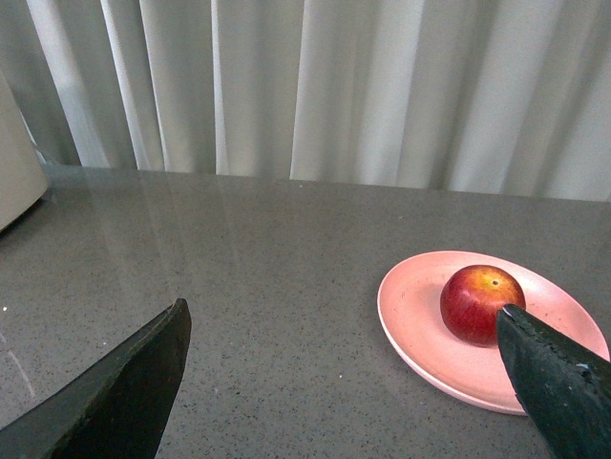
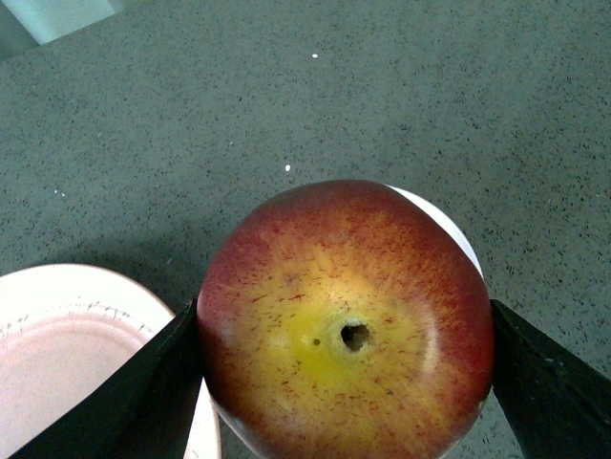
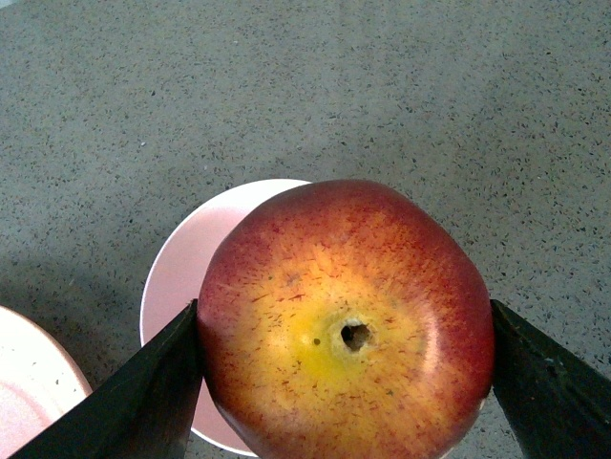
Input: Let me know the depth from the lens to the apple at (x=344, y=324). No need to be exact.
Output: about 0.08 m
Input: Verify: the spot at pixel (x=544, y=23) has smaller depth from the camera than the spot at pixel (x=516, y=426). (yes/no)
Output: no
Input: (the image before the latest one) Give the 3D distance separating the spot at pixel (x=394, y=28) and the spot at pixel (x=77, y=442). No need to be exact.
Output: about 0.36 m
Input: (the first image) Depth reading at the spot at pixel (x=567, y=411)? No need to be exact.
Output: about 0.08 m
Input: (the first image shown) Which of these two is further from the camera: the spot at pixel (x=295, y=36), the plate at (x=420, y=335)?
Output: the spot at pixel (x=295, y=36)
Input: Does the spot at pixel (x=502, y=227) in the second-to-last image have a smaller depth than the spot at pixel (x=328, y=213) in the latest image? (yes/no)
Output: no
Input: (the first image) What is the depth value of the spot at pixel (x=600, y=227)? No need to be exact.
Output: about 0.61 m
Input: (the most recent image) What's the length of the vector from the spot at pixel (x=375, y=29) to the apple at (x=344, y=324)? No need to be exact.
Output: about 0.28 m
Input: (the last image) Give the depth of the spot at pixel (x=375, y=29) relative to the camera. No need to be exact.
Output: about 0.29 m
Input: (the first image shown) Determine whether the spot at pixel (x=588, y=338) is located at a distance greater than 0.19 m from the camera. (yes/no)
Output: yes
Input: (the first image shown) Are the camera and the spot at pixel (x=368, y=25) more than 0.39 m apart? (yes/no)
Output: yes
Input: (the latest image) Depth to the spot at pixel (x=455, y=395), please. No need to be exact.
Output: about 0.07 m
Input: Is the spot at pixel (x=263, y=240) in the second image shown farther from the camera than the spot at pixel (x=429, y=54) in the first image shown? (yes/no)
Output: no
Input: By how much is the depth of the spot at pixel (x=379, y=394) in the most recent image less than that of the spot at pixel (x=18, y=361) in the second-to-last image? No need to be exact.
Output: 0.17 m
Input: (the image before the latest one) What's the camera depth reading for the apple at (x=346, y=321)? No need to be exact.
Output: about 0.08 m
